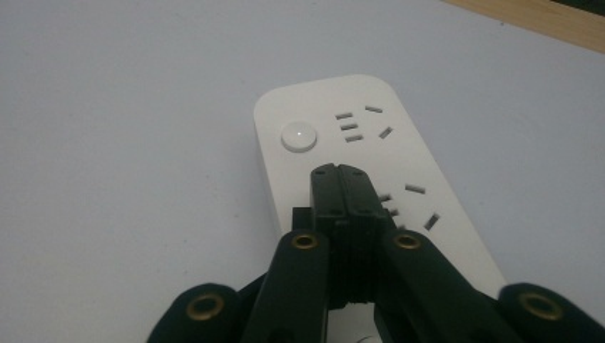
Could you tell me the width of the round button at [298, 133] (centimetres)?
1.4 cm
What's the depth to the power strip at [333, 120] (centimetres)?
13.3 cm
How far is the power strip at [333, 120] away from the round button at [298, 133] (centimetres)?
1.7 cm
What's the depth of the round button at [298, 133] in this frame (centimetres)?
12.7 cm
